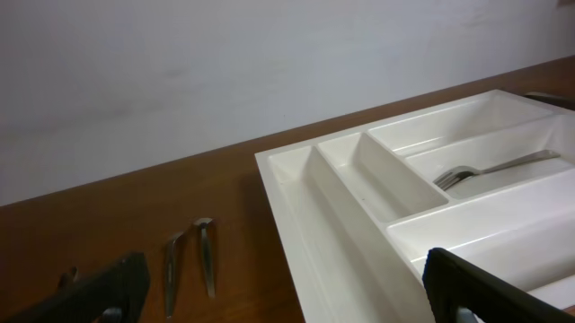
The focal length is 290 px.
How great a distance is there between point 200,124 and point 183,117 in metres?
0.035

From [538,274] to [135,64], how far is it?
0.626 m

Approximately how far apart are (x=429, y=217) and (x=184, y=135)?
1.579 ft

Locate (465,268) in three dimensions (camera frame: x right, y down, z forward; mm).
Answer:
(47, 28, 76)

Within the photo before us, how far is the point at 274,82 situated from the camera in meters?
0.594

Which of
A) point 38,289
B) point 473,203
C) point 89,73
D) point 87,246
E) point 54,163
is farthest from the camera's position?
point 54,163

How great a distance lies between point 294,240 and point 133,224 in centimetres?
28.3

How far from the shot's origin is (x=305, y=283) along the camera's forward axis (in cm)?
23.8

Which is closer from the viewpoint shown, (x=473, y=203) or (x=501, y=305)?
(x=501, y=305)

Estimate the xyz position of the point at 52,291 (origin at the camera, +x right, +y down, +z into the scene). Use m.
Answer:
(-0.282, 0.154, 0.345)

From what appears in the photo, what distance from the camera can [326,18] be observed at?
1.861 feet

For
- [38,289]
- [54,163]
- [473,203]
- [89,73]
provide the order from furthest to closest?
[54,163] → [89,73] → [38,289] → [473,203]

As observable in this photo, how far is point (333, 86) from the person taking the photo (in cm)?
62.9

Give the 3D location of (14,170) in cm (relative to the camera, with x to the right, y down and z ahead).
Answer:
(-51.5, 1.6, 54.2)

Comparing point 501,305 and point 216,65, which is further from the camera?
point 216,65

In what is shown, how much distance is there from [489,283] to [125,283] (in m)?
0.095

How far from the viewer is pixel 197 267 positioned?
0.338 metres

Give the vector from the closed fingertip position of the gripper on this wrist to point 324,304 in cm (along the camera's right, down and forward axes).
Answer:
(2.9, 7.6, 12.9)

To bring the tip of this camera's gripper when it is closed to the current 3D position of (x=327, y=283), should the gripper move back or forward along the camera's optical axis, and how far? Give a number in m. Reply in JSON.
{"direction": "forward", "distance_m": 0.197}

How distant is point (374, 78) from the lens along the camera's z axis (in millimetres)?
644

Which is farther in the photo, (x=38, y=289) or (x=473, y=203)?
(x=38, y=289)

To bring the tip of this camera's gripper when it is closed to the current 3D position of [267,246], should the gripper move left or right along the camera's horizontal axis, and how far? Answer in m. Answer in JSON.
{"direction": "left", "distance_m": 0.025}

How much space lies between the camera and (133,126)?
56.2 cm

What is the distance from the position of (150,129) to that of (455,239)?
0.542m

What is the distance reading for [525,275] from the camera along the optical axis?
0.839 ft

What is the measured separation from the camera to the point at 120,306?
8.1 cm

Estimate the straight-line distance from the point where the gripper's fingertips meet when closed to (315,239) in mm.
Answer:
261
